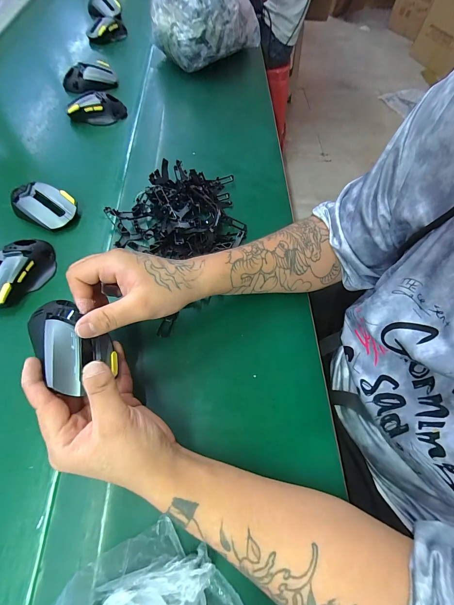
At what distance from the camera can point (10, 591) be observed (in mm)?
244

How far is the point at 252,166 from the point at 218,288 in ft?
1.156

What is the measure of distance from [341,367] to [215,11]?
736 millimetres

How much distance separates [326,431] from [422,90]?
2507 mm

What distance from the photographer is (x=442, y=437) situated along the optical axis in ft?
0.725

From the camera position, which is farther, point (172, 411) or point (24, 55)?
point (24, 55)

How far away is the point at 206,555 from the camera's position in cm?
24.9

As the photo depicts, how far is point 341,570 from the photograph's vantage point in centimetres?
21.5

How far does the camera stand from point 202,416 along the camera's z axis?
0.323 m

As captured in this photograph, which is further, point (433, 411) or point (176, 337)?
point (176, 337)

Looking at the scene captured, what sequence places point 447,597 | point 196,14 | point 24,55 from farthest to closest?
point 24,55 > point 196,14 > point 447,597

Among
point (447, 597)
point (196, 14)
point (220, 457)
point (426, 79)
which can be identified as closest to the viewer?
point (447, 597)

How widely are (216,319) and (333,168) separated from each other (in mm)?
1581

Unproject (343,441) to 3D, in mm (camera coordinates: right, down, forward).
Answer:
(174, 209, 419)

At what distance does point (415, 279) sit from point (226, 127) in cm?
52.1

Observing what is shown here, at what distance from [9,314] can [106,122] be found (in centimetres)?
43.3

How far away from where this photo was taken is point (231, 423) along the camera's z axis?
0.325 m

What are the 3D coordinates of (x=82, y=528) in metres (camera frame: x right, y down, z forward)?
(-0.136, 0.213, 0.263)

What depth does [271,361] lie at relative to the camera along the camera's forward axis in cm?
36.7

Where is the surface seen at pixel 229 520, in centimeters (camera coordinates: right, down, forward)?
(0.2, 17.7, 22.7)

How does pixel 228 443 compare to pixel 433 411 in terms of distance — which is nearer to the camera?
pixel 433 411

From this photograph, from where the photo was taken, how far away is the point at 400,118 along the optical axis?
1.851 meters

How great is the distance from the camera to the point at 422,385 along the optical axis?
27.9 centimetres
